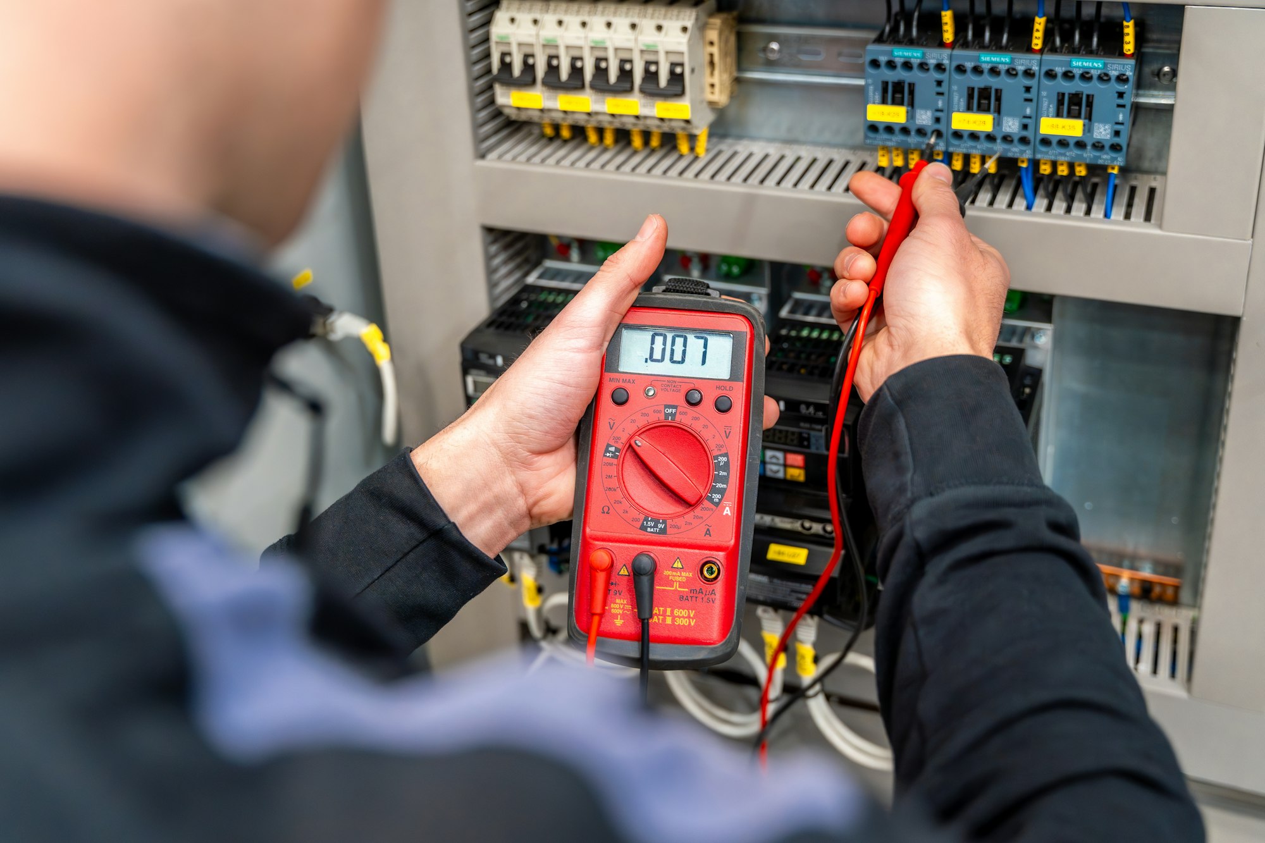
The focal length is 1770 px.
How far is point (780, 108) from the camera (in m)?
1.111
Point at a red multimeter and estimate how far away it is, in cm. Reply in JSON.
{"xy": [670, 480], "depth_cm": 92.7}
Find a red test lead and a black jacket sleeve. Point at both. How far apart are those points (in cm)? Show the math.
Red test lead: at (836, 428), depth ≈ 92.2 cm
Black jacket sleeve: at (396, 551), depth ≈ 88.6 cm
Difference across the image ≈ 23.3 cm
Depth difference = 92.2 - 88.6 = 3.6 cm
Total distance = √(difference across the image² + depth difference²) = √(23.3² + 3.6²) = 23.6 cm
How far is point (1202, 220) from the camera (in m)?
0.928
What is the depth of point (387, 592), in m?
0.881
